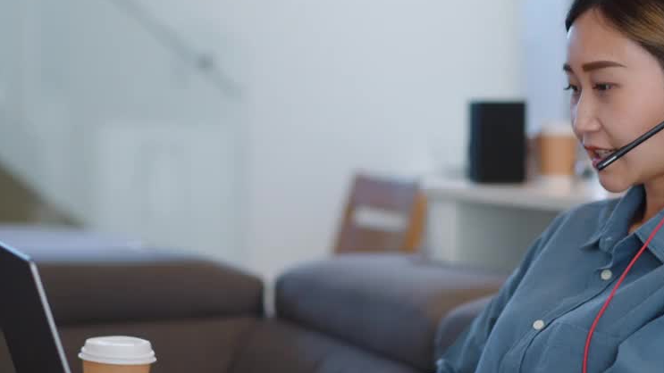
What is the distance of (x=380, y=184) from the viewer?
3.97 meters

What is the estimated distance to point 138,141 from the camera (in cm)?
478

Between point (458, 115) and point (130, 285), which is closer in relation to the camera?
point (130, 285)

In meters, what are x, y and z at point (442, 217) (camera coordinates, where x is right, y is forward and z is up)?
(0.21, 2.40, -0.06)

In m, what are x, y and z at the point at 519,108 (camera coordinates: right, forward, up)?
(0.36, 2.39, 0.15)

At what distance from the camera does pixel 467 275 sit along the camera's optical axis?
6.92ft

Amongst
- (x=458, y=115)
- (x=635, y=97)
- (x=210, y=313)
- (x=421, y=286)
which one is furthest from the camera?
(x=458, y=115)

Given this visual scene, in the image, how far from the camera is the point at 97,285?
2.24 meters

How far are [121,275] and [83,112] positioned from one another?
250cm

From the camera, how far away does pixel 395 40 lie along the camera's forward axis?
17.8ft

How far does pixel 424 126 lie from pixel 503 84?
1.34 ft

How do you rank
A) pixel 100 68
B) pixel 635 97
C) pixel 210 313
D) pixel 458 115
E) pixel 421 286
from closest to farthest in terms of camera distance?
1. pixel 635 97
2. pixel 421 286
3. pixel 210 313
4. pixel 100 68
5. pixel 458 115

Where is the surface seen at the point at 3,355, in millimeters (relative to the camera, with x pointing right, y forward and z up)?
(-569, 2170, -293)

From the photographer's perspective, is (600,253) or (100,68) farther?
(100,68)

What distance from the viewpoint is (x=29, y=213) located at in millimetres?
4626

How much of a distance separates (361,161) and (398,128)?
0.22m

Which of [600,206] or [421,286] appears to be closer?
[600,206]

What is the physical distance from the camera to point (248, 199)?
202 inches

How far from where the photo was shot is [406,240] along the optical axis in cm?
363

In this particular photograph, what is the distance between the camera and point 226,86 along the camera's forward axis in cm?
488

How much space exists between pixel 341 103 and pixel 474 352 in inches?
153

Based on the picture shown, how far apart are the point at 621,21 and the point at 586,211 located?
0.29 m

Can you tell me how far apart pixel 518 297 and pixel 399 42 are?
13.3ft
